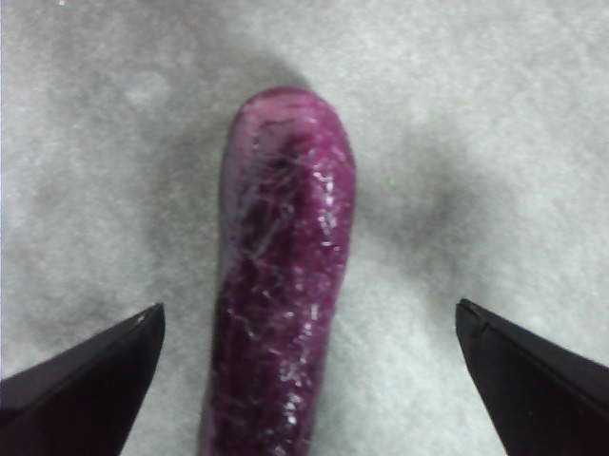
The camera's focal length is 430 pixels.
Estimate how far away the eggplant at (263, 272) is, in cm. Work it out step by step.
Actual span ≈ 3.7 cm
Endpoints: (219, 269), (341, 279)
Span in the image = √((341 − 219)² + (279 − 269)²) = 122 px
Distance = focal length × actual span / span in the image = 430 × 3.7 / 122 = 13.0 cm
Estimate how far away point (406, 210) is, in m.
0.15
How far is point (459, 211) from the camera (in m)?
0.15
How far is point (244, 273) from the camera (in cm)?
12.3
